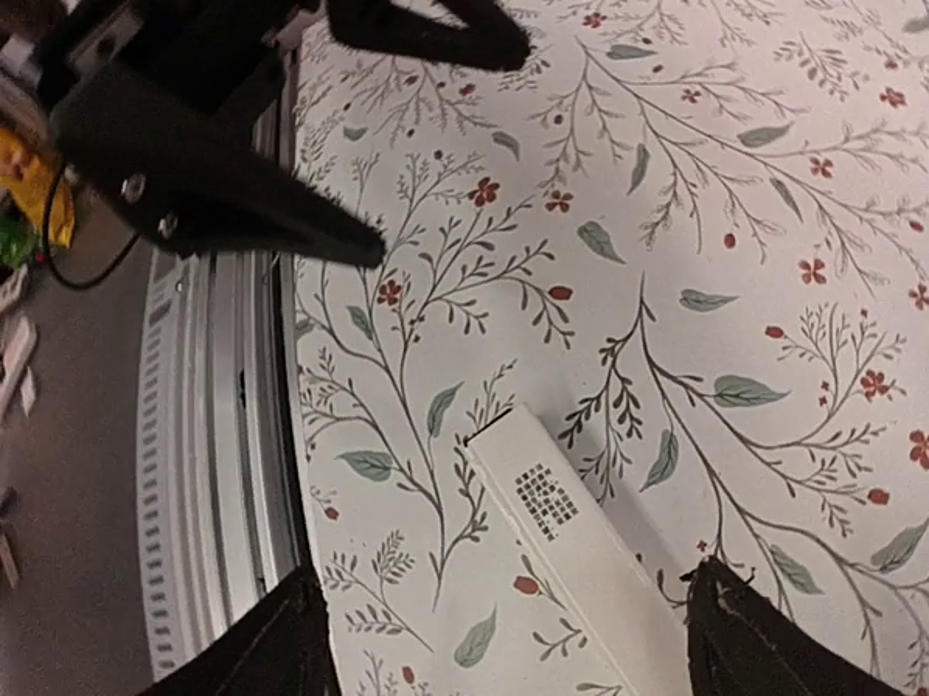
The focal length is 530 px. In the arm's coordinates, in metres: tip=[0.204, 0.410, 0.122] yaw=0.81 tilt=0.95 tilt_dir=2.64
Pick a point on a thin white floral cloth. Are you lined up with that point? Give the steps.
Thin white floral cloth: pixel (699, 236)
Spot straight below the gripper: (593, 576)
Gap right in the picture ≈ 0.059 m
Gap up in the picture ≈ 0.144 m
Picture right, in the arm's axes = (cos(yaw), sin(yaw)) = (cos(0.81), sin(0.81)) = (0.689, 0.724)
Picture up, in the arm's axes = (-sin(yaw), cos(yaw)) = (-0.724, 0.689)
Move = gap right * picture right + gap up * picture up = 0.059 * (0.689, 0.724) + 0.144 * (-0.724, 0.689) = (-0.064, 0.142) m
Goal = tip + move = (0.204, 0.410) + (-0.064, 0.142) = (0.140, 0.552) m
Distance to move = sqrt((-0.064)^2 + 0.142^2) = 0.156 m
Lined up (within 0.02 m)? 0.156 >= 0.02, so no
